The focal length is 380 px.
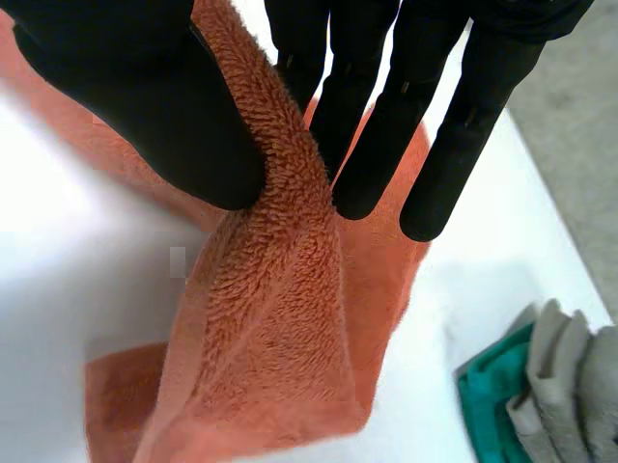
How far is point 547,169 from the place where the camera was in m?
0.61

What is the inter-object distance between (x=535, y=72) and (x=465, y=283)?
403 mm

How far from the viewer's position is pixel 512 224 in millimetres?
507

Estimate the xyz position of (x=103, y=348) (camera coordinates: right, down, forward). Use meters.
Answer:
(-0.111, 0.066, 0.208)

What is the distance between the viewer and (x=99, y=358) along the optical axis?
0.661 feet

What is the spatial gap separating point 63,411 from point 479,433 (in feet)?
1.02

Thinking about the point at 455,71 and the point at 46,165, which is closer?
the point at 46,165

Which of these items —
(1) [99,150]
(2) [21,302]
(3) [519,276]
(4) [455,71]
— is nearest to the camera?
(2) [21,302]

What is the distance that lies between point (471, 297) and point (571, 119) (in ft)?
1.22

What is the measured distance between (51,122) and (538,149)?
663 mm

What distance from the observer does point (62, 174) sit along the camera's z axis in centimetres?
22.4

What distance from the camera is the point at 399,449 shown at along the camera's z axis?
0.29 meters

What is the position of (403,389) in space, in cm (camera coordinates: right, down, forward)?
(8.1, 13.3, 31.3)

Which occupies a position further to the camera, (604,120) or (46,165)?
(604,120)

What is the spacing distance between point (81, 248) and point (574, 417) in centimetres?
35.6

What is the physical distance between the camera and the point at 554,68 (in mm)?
572

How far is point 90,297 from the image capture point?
8.39 inches

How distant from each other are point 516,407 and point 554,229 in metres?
0.39

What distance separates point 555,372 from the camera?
0.961ft

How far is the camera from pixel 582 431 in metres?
0.27

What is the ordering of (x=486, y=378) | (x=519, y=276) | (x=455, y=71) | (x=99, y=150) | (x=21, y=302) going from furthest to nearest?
(x=455, y=71), (x=519, y=276), (x=486, y=378), (x=99, y=150), (x=21, y=302)

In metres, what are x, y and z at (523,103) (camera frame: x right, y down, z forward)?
(0.356, -0.204, 0.615)

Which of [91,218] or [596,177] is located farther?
[596,177]
